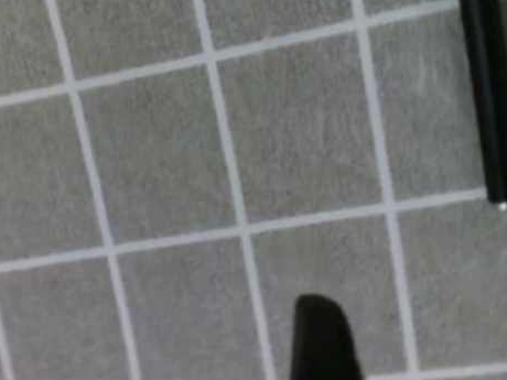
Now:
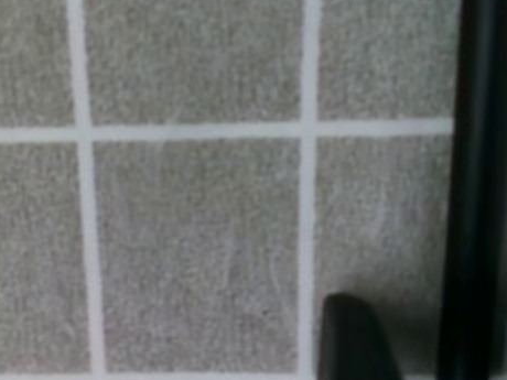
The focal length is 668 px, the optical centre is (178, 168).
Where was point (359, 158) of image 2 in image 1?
[399, 36]
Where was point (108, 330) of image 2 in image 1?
[245, 193]
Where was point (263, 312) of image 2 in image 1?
[352, 161]
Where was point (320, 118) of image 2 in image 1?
[367, 14]
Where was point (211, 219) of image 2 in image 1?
[303, 100]
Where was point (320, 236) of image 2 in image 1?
[382, 97]
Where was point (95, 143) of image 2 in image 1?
[218, 62]
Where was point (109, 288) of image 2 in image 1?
[242, 161]
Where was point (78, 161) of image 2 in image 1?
[208, 76]
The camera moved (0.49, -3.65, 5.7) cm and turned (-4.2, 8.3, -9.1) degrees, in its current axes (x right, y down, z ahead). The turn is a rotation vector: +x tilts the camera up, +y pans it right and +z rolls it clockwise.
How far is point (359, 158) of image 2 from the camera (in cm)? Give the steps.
Match in image 1: (399, 36)
Lens distortion: small
Without the rotation = (399, 36) rotated by (4.2, -8.3, 9.1) degrees = (320, 19)
Disparity in y = 19 - 158 = -139 px
Pixels from centre = 19 - 168 = -149 px
Depth = (focal length * move down - pixels from centre * move ahead) / disparity = (668 * (-3.65) - (-149) * 5.7) / (-139) = (-2438.2 - (-849.3)) / (-139) = -1588.9 / (-139) = 11.4 cm
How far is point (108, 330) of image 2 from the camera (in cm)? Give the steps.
Match in image 1: (245, 193)
Lens distortion: small
Without the rotation = (245, 193) rotated by (4.2, -8.3, 9.1) degrees = (147, 147)
Disparity in y = 147 - 330 = -183 px
Pixels from centre = 147 - 168 = -21 px
Depth = (focal length * move down - pixels from centre * move ahead) / disparity = (668 * (-3.65) - (-21) * 5.7) / (-183) = (-2438.2 - (-119.7)) / (-183) = -2318.5 / (-183) = 12.7 cm
